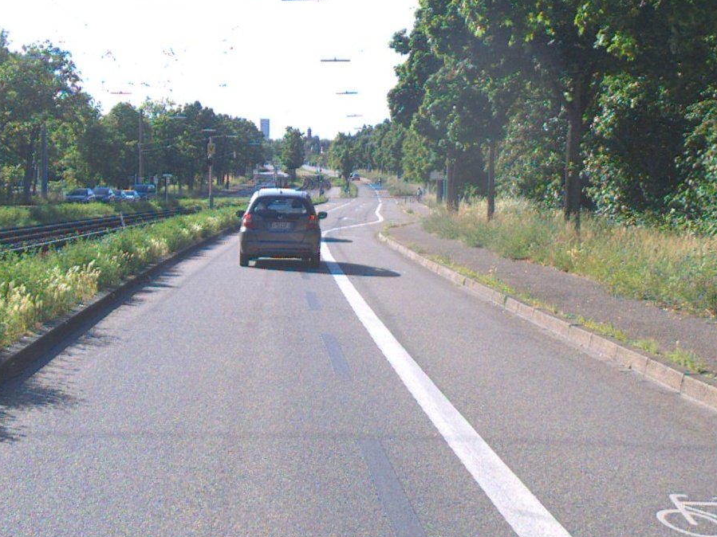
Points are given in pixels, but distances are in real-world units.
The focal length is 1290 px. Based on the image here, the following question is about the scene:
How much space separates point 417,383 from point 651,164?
91.1 feet

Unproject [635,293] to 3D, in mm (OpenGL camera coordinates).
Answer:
(3820, -322, -18131)

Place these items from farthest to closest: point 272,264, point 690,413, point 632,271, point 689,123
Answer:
point 689,123, point 272,264, point 632,271, point 690,413

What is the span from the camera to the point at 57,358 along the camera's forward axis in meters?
11.6

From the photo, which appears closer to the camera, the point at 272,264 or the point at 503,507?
the point at 503,507

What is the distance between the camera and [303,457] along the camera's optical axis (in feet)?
24.6

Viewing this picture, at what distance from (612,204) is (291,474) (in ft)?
113

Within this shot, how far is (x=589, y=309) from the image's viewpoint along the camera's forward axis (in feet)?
53.6

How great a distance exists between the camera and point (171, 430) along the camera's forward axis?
8.13m

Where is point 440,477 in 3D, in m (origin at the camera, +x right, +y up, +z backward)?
(0.45, -1.09, -7.17)

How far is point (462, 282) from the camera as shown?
2305cm

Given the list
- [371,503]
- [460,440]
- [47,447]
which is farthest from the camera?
[460,440]

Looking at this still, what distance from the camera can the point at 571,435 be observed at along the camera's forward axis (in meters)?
8.52

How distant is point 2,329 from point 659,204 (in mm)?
28899

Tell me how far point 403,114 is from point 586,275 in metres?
30.6

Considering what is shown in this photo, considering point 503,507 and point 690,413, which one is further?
point 690,413

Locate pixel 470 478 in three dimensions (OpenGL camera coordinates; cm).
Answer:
(60, -107, -703)

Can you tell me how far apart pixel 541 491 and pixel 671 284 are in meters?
11.4

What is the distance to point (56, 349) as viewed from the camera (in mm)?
12300

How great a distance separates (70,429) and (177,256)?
19714 millimetres

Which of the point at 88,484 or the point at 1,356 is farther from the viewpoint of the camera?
the point at 1,356

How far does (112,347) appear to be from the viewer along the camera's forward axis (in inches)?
484

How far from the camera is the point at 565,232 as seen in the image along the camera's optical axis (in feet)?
93.4
